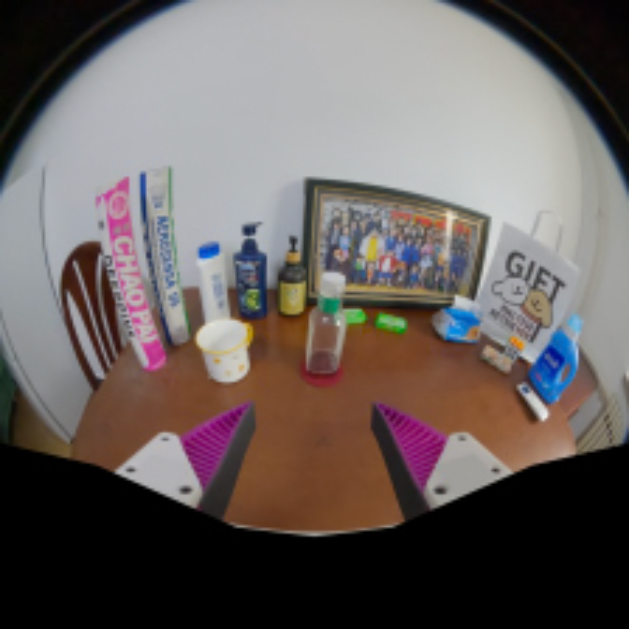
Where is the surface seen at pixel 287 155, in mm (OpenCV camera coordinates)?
(-76, -421, 557)

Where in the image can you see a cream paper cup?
(223, 349)

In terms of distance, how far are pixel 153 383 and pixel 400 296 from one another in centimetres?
68.0

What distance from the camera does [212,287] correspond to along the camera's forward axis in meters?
0.509

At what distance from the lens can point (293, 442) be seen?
345 millimetres

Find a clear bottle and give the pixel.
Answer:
(327, 329)

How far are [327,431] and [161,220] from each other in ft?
1.535

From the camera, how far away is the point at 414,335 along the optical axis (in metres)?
0.611

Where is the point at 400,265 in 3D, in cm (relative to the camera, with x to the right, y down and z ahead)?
(24.1, -13.7, 66.6)

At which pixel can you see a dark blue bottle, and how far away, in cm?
(251, 282), 54.9 cm

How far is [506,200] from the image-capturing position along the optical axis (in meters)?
0.627

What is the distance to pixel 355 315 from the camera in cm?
63.2

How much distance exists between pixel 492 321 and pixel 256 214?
772 millimetres

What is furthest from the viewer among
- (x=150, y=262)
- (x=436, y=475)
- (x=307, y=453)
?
(x=150, y=262)

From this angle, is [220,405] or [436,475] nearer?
[436,475]

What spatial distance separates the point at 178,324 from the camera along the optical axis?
0.476 meters

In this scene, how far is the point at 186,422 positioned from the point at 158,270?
0.929ft

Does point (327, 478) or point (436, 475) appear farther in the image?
point (327, 478)

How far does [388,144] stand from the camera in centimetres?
54.9

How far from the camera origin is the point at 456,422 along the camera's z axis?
1.242ft
